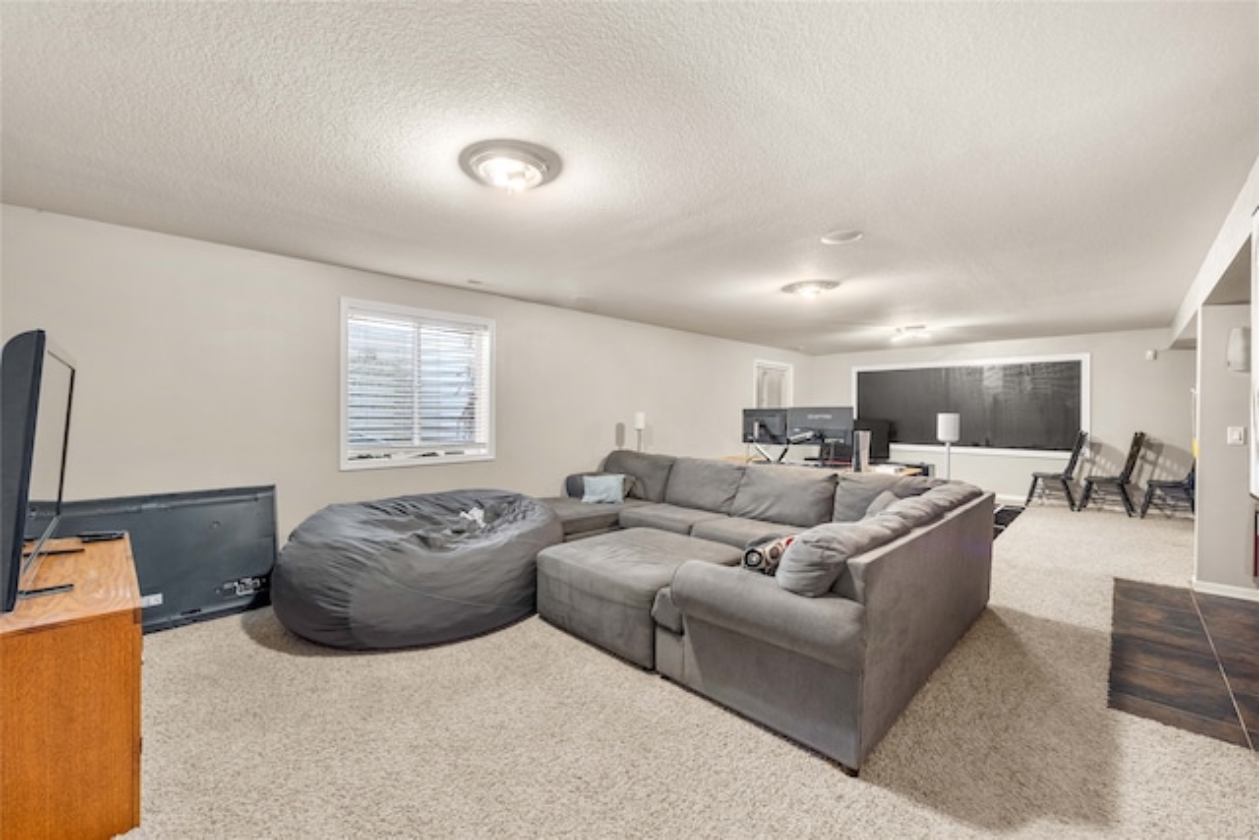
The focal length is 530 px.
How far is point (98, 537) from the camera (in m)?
2.06
